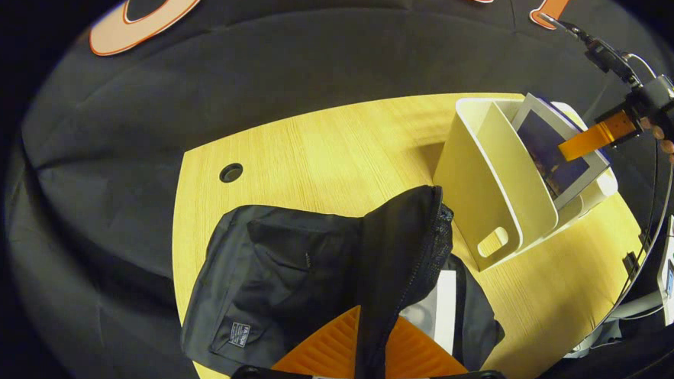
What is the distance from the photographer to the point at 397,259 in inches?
4.69

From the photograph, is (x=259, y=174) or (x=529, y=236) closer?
(x=529, y=236)

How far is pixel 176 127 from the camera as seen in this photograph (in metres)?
0.459

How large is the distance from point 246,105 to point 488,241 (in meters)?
0.568

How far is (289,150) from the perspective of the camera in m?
0.530

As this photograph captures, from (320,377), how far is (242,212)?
1.108 feet

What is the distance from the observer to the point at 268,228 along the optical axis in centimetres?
34.6

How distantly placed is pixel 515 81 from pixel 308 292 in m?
0.843

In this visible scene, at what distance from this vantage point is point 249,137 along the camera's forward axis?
570 millimetres

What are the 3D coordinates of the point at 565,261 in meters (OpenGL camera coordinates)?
(0.457, -0.150, -0.310)

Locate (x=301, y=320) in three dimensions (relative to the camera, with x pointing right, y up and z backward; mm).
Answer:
(-50, -186, -268)

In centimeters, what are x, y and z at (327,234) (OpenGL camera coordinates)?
(-1.5, -7.2, -34.5)

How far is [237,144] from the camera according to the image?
1.849 feet

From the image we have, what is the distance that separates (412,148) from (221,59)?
44.2cm

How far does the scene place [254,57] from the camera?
0.378m

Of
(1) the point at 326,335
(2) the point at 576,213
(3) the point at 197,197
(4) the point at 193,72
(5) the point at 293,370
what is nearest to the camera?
(5) the point at 293,370

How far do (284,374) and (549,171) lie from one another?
41.1 cm

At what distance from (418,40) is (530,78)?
0.450 metres

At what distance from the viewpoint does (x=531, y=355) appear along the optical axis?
21.8 centimetres

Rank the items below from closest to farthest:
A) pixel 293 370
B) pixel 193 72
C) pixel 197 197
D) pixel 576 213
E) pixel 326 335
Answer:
pixel 293 370, pixel 326 335, pixel 576 213, pixel 193 72, pixel 197 197

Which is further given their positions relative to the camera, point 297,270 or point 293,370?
point 297,270

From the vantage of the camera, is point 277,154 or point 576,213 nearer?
point 576,213

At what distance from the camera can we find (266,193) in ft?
1.535
